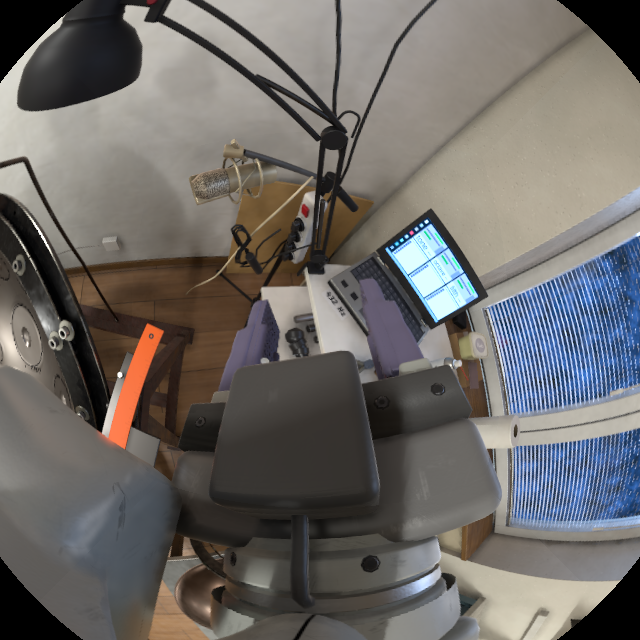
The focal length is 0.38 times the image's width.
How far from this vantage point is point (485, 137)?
0.534 m

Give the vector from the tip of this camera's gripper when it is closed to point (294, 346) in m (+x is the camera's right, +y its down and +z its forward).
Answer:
(-0.060, 0.073, 0.423)

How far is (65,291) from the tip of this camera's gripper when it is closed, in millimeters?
392

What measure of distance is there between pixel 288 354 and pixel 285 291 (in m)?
0.176

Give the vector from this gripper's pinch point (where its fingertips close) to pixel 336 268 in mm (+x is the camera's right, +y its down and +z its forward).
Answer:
(46, -130, 477)

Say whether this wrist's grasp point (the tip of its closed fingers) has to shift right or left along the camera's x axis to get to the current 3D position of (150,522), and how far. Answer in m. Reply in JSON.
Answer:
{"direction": "left", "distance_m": 0.026}

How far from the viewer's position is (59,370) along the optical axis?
30.0 centimetres

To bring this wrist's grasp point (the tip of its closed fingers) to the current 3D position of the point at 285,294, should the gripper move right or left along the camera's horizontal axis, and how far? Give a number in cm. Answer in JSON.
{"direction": "left", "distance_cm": 9.4}

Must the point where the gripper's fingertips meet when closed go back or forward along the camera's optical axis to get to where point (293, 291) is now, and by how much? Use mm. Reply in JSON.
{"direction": "forward", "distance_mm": 513}

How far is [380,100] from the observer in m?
0.509

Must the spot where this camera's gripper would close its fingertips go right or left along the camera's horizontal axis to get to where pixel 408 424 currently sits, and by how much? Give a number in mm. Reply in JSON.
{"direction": "right", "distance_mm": 26}

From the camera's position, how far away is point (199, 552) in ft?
1.534

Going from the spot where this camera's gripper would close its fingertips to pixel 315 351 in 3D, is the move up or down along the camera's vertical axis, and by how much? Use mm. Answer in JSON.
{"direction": "down", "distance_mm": 94}

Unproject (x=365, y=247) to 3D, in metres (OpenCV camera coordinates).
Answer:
(0.243, -0.387, 1.226)

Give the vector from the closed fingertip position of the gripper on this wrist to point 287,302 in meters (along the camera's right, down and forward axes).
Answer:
(-0.087, -0.039, 0.495)

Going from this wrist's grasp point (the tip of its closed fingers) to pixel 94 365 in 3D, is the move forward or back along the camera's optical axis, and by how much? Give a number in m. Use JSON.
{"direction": "forward", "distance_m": 0.110}

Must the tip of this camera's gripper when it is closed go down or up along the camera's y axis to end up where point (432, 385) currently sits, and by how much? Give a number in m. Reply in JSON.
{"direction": "down", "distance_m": 0.028}

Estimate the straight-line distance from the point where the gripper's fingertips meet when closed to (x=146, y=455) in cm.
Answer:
38.9

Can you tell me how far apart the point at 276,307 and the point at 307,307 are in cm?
9.1

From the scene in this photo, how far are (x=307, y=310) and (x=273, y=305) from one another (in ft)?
0.324
